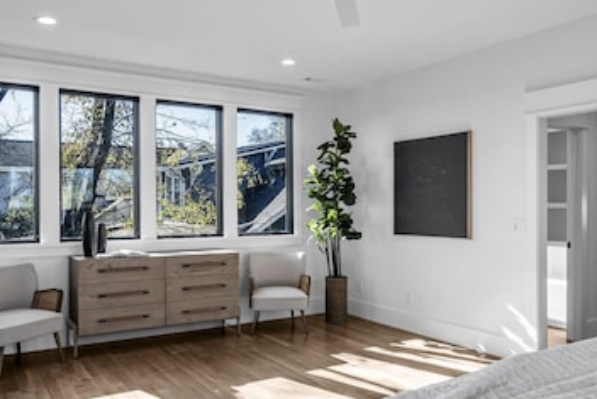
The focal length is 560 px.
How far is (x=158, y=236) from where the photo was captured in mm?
5473

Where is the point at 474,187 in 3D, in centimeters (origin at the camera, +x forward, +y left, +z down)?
(490, -154, -10)

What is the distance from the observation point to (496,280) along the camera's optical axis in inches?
184

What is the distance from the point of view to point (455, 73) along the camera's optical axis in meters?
5.09

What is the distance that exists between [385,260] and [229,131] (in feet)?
6.99

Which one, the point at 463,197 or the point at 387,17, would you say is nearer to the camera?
the point at 387,17

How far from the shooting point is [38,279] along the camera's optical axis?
15.8 feet

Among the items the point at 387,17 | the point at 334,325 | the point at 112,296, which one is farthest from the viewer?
the point at 334,325

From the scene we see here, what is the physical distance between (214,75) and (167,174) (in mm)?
1108

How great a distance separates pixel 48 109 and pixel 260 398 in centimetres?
312

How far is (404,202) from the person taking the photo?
222 inches

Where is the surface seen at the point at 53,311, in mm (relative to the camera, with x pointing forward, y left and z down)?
(4546, 1995, 913)

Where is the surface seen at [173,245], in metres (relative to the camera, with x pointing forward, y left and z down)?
(5.49, 1.23, 0.45)

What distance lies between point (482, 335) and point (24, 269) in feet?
12.8

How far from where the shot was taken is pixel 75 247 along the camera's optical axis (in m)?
5.01

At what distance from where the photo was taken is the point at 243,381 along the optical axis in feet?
13.1

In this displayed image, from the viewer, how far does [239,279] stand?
18.5 ft

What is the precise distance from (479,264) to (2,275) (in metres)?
3.96

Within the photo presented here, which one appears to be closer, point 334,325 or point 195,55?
point 195,55

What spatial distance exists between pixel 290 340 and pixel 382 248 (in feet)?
4.74

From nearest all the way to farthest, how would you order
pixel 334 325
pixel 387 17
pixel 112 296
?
pixel 387 17, pixel 112 296, pixel 334 325

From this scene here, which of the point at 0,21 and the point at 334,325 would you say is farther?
the point at 334,325

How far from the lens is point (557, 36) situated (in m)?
4.22
